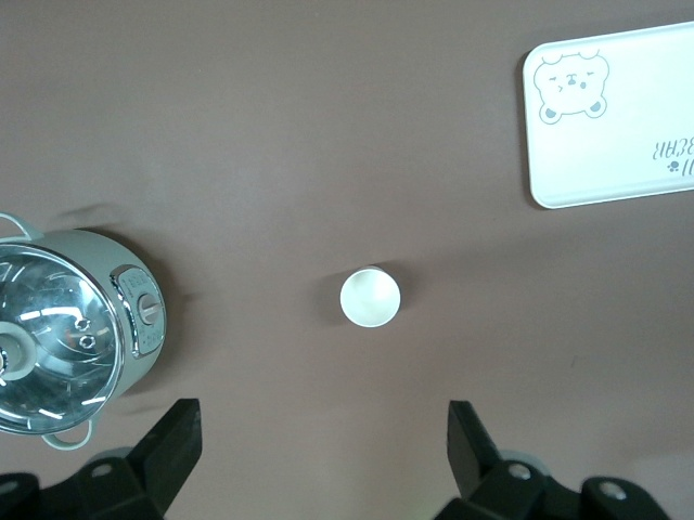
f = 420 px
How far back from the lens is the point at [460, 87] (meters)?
0.577
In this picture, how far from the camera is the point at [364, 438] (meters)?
0.668
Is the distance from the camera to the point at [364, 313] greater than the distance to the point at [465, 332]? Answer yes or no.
no
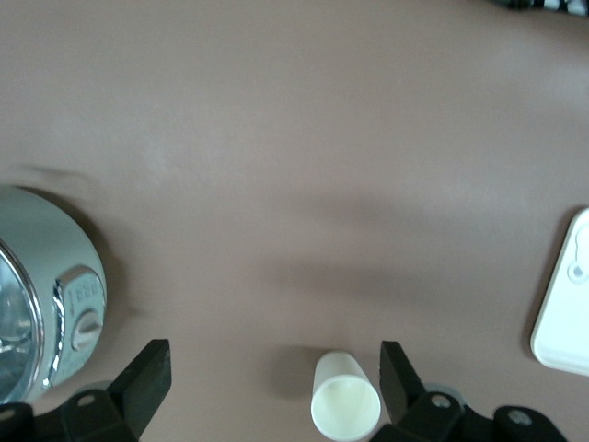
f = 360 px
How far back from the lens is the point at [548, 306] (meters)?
0.468
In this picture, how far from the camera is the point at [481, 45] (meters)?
0.434
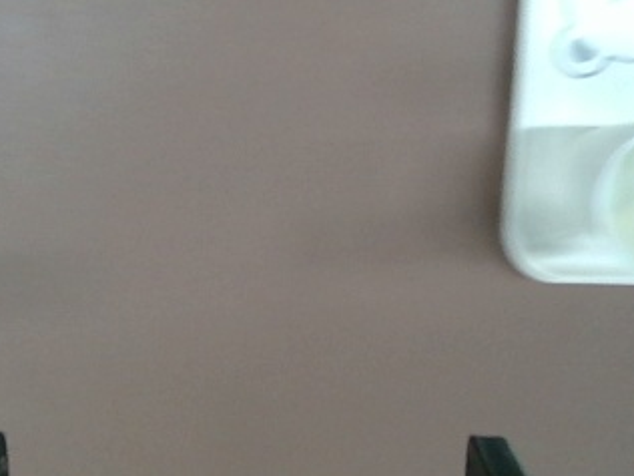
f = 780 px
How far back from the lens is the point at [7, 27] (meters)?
0.419
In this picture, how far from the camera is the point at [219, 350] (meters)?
0.470
